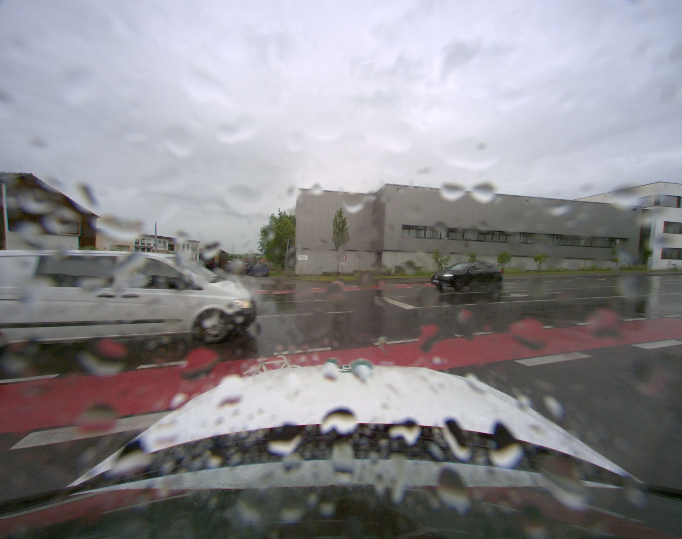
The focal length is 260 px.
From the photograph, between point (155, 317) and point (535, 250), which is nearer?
point (155, 317)

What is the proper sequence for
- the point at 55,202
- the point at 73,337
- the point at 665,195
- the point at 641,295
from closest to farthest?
the point at 73,337 < the point at 641,295 < the point at 55,202 < the point at 665,195

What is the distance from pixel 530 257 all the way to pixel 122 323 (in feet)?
129

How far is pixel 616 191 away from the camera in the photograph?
4133 centimetres

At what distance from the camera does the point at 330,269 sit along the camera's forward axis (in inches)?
1314

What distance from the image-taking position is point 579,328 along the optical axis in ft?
21.1

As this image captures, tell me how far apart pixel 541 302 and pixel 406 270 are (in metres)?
18.1

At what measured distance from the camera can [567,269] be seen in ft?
102

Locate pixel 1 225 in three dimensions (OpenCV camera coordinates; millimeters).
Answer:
(-26116, -3210, 19355)

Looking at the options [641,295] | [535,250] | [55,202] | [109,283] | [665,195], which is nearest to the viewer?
[109,283]

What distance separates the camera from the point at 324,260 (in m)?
33.2

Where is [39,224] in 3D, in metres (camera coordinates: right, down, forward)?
(-25.64, -3.57, 21.37)

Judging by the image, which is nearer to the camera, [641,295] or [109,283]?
[109,283]

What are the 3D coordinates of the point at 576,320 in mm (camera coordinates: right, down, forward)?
(6615, 1499, 7310)

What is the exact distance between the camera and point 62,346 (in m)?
4.30

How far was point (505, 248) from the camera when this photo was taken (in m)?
31.7

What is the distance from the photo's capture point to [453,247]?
3052 centimetres

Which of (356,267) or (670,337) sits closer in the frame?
(670,337)

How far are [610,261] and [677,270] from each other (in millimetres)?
5755

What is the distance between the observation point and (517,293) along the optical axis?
12884 mm

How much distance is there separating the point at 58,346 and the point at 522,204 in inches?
1554

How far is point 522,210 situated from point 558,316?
98.6 ft

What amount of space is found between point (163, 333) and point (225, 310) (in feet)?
3.89
